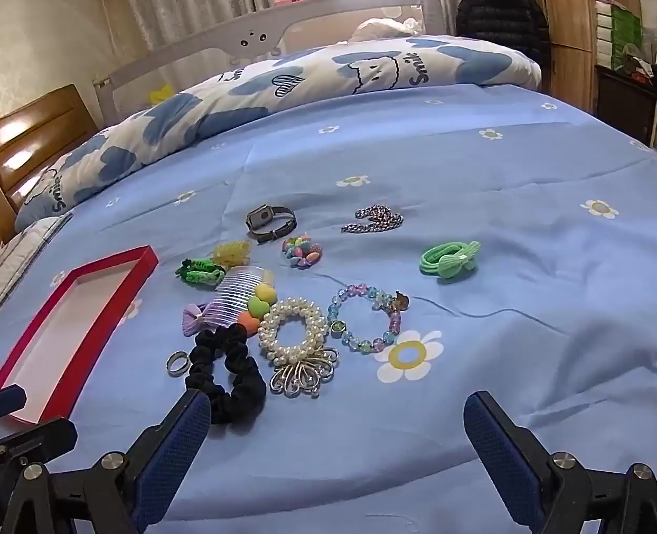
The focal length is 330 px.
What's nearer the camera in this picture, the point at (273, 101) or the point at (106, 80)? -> The point at (273, 101).
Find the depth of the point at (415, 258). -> 29.6cm.
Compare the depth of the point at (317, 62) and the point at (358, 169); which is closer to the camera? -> The point at (358, 169).
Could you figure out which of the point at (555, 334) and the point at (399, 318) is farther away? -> The point at (399, 318).
